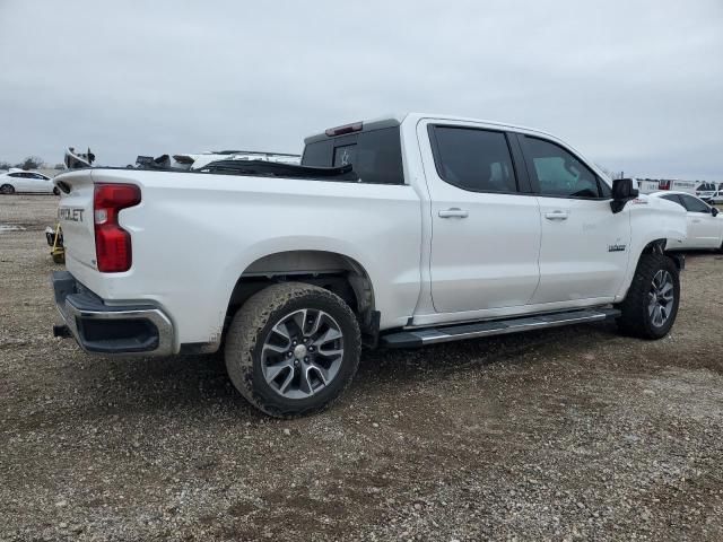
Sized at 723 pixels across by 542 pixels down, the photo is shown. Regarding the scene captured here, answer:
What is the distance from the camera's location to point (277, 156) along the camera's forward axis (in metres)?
11.5

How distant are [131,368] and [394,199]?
2373 mm

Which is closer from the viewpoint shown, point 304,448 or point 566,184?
point 304,448

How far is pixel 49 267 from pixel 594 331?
7.98 metres

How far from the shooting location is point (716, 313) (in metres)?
6.99

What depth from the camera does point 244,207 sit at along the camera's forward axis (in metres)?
3.21

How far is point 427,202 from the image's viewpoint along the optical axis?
388 cm

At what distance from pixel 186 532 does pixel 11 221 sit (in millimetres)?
17999

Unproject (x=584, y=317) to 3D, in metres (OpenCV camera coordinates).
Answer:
(1.90, 0.40, 4.85)

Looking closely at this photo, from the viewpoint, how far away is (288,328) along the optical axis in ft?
11.3

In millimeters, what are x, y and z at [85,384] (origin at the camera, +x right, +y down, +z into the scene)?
(-1938, 796, 4004)

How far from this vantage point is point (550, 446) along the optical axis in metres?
3.30

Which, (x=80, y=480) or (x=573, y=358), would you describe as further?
(x=573, y=358)

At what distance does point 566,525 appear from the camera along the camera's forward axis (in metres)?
2.54

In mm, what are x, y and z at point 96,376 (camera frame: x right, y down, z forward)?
(-1927, 768, 4152)

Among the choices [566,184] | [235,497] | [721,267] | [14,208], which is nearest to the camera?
[235,497]

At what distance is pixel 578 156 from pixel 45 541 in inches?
186

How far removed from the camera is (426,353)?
4.98 metres

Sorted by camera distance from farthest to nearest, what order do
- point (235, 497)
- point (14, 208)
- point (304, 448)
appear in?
point (14, 208), point (304, 448), point (235, 497)

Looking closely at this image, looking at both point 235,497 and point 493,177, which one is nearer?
point 235,497

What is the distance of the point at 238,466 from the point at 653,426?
255 cm

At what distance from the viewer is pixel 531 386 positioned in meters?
4.28

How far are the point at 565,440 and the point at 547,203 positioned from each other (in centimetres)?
199
